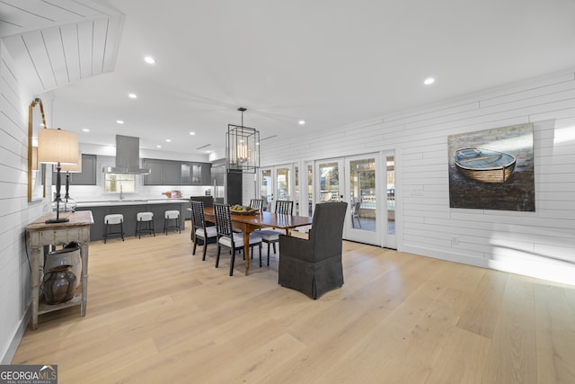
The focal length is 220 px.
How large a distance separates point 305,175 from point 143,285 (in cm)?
429

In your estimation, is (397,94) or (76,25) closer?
(76,25)

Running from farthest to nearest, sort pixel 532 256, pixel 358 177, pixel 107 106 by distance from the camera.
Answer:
pixel 358 177 > pixel 107 106 > pixel 532 256

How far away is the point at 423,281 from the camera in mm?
2904

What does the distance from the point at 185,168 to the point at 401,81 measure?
804cm

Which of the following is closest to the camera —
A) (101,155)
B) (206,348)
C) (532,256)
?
(206,348)

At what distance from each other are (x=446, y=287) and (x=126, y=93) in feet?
16.9

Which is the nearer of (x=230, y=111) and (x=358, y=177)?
(x=230, y=111)

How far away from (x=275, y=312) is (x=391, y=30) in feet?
9.51

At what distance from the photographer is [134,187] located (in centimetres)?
787

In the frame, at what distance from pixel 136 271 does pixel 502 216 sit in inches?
214

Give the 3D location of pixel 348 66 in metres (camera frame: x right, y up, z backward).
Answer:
(0.73, 1.51, -2.72)

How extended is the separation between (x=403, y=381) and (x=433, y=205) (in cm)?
321

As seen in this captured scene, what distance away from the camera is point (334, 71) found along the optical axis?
282 cm

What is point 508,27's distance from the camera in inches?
81.5

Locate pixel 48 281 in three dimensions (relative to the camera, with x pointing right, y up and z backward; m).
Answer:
(-2.23, -0.83, -2.10)

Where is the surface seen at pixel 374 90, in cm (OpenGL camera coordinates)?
(130, 152, -336)

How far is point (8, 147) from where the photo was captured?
5.38 feet

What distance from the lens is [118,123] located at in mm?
4965

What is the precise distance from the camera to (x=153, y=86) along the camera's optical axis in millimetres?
3186

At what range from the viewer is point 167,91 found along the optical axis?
132 inches

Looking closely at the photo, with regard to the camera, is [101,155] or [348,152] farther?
[101,155]

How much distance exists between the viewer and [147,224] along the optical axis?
596cm
